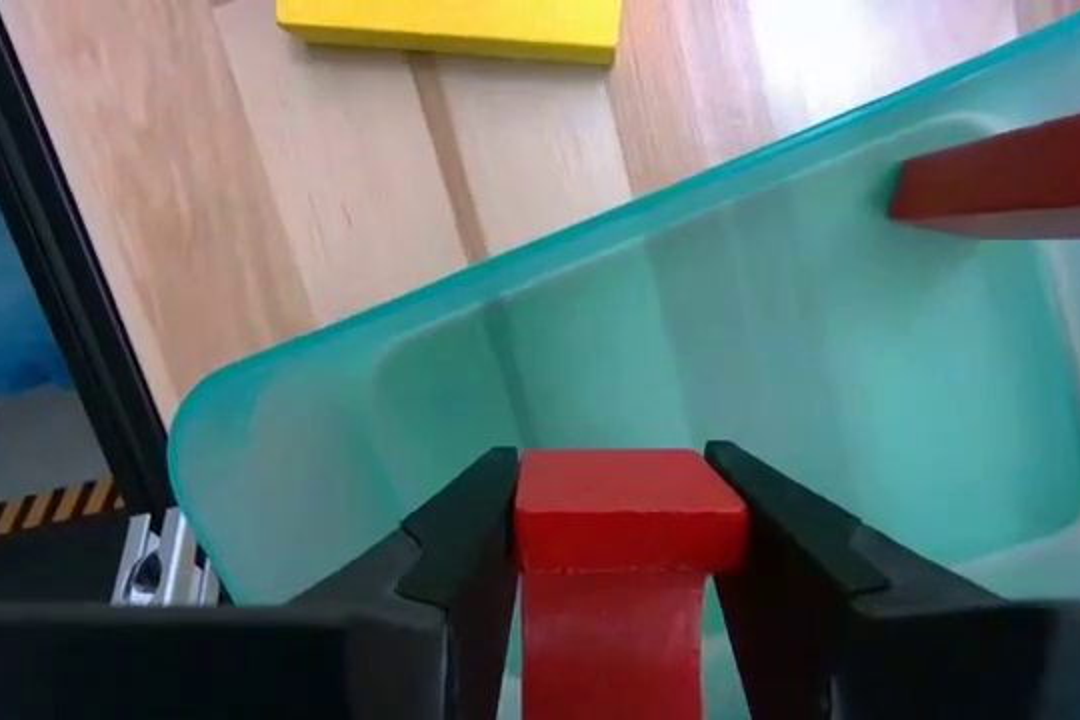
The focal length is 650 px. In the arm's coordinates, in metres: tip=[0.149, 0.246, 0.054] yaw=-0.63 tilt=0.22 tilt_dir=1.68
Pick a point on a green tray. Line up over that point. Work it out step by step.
Green tray: pixel (693, 341)
Spot straight below the gripper: (604, 472)
Error right in the picture ≈ 0.018 m
Error up in the picture ≈ 0.013 m
Picture right, in the arm's axes = (cos(yaw), sin(yaw)) = (cos(-0.63), sin(-0.63)) = (0.808, -0.589)
Picture up, in the arm's axes = (-sin(yaw), cos(yaw)) = (0.589, 0.808)
Move = error right × picture right + error up × picture up = 0.018 × (0.808, -0.589) + 0.013 × (0.589, 0.808) = (0.022, 0.000) m
New position = tip + move = (0.149, 0.246) + (0.022, 0.000) = (0.171, 0.246) m
Length of the move = √(0.022² + 0.000²) = 0.022 m
Lined up already (within 0.02 m)? 0.022 ≥ 0.02, so no
